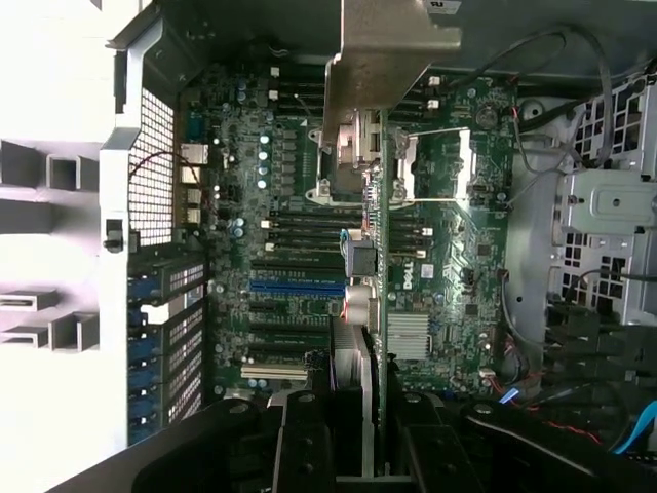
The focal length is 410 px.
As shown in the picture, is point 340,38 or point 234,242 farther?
point 234,242

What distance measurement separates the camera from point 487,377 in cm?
39.3

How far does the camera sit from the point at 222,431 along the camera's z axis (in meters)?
0.092

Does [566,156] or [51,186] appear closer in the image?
[51,186]

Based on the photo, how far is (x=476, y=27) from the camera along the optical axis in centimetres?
29.2

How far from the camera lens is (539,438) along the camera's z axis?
8.9 centimetres

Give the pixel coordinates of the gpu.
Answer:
(395,51)

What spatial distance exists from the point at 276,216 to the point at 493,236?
0.208m

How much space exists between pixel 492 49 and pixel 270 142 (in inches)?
8.03

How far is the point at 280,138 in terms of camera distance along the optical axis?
1.241 ft

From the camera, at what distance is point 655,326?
1.045 feet

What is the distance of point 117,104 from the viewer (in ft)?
0.803

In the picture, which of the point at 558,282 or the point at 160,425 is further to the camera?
the point at 558,282

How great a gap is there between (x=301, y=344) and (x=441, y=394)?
0.148m

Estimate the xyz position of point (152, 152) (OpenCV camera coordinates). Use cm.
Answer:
(-13.0, -7.4, 29.9)

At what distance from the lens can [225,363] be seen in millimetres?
393

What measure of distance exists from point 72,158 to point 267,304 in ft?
0.715

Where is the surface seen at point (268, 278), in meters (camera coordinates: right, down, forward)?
(-0.056, 0.026, 0.387)
